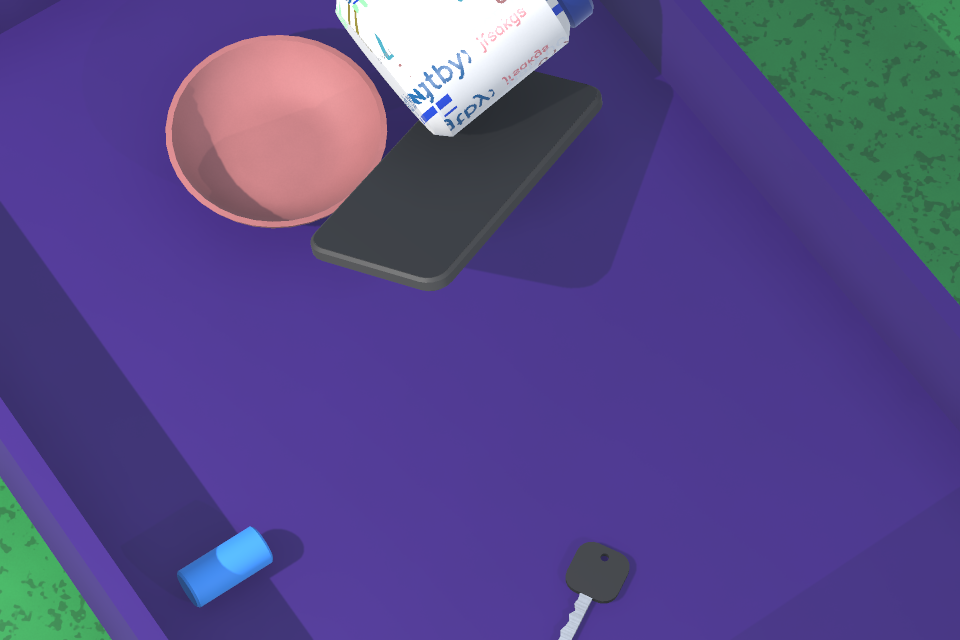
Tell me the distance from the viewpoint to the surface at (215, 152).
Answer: about 1.6 meters
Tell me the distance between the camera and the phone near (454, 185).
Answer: about 1.5 meters
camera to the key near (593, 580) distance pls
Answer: about 1.5 meters
